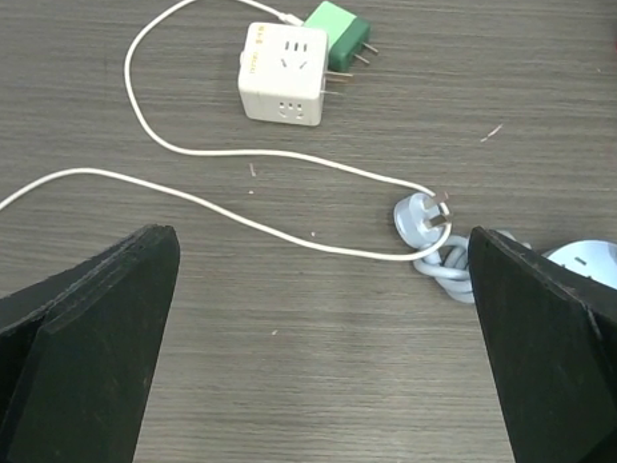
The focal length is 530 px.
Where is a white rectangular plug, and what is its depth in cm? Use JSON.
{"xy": [284, 58], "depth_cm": 36.0}
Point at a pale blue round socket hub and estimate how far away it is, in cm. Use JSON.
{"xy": [592, 259], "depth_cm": 34.1}
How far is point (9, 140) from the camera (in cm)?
39.6
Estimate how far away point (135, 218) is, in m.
0.377
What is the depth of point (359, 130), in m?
0.405
